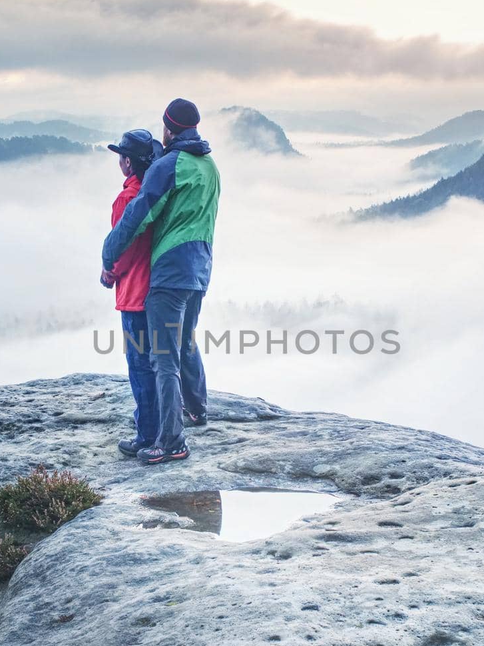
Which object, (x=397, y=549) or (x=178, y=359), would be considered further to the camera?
(x=178, y=359)

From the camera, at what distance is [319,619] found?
715 cm

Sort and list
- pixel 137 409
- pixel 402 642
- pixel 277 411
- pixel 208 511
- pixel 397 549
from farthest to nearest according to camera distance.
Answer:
pixel 277 411 → pixel 137 409 → pixel 208 511 → pixel 397 549 → pixel 402 642

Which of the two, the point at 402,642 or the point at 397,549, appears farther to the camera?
the point at 397,549

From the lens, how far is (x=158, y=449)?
13575 mm

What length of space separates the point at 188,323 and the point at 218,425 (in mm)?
2496

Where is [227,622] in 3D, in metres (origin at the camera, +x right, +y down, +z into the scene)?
(-0.13, 2.66, 7.25)

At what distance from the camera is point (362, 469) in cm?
1273

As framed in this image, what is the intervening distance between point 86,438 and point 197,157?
18.3 ft

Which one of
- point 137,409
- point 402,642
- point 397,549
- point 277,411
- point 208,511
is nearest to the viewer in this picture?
point 402,642

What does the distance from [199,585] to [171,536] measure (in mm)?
1897

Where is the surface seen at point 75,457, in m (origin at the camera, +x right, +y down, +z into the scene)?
(-2.86, 2.30, 14.06)

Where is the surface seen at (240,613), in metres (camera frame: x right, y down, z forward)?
(-0.01, 2.62, 7.37)

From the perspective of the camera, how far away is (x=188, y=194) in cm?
1289

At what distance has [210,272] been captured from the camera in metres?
13.9

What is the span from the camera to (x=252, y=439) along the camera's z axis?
14.9m

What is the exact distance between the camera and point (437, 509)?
1014 cm

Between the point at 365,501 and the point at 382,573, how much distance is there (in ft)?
11.2

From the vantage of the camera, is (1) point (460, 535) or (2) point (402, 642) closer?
(2) point (402, 642)

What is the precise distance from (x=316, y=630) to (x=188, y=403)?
8734mm

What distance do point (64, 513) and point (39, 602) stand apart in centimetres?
251

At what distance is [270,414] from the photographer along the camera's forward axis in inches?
665

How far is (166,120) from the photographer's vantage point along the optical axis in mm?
12934
